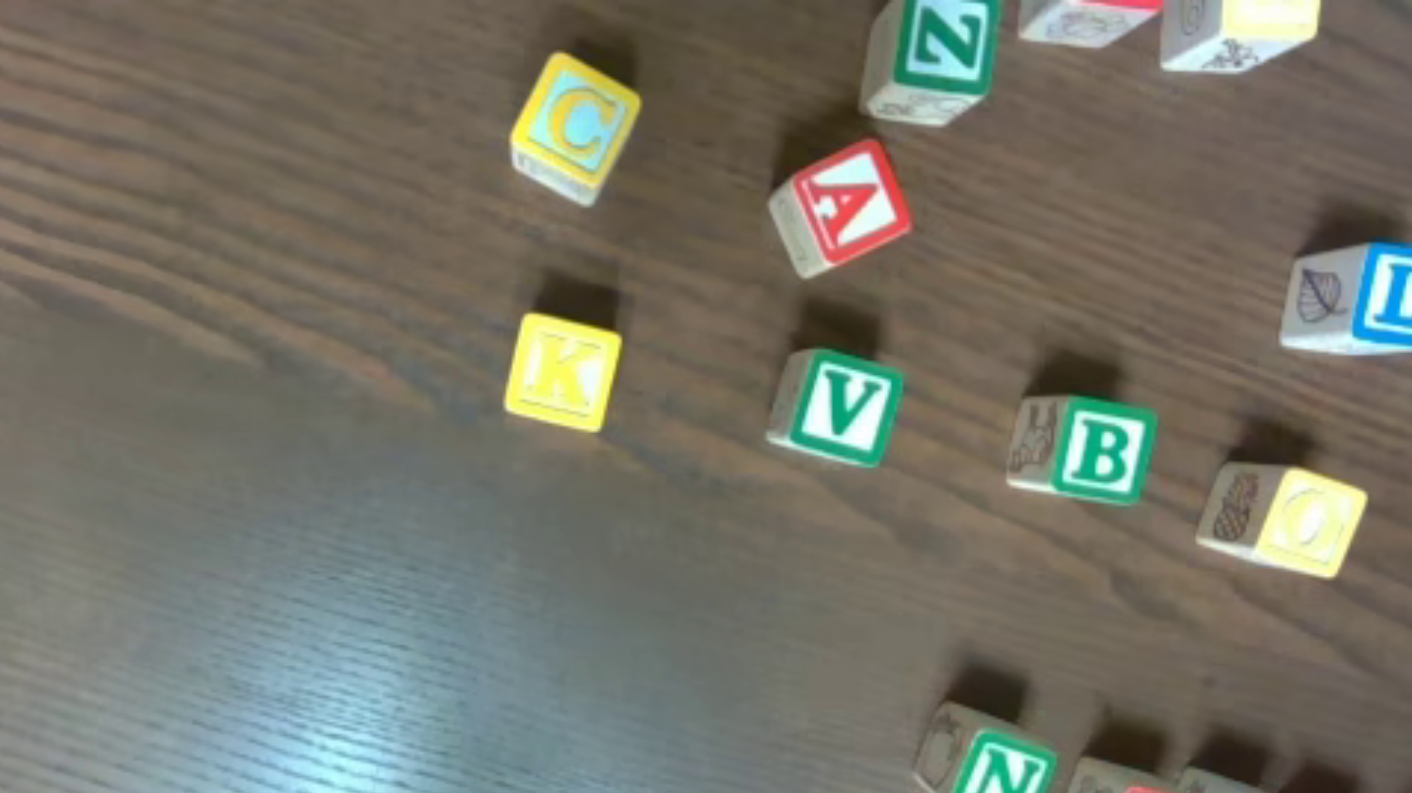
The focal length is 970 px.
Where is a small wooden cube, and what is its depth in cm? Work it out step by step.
Location: (1286, 513)
Edge pixels: (1266, 563), (1298, 468)
Apparent size = sqrt((1298 - 1266)**2 + (563 - 468)**2) = 100 px
Real size ~ 3.2 cm
Depth = focal length * real size / apparent size = 970 * 3.2 / 100 = 31.0 cm
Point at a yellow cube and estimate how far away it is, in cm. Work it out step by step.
Location: (566, 353)
Edge pixels: (550, 420), (575, 322)
Apparent size = sqrt((575 - 550)**2 + (420 - 322)**2) = 101 px
Real size ~ 3.0 cm
Depth = focal length * real size / apparent size = 970 * 3.0 / 101 = 28.8 cm
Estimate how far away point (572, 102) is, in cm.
27.8
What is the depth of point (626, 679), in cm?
33.2
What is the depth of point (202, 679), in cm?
32.5
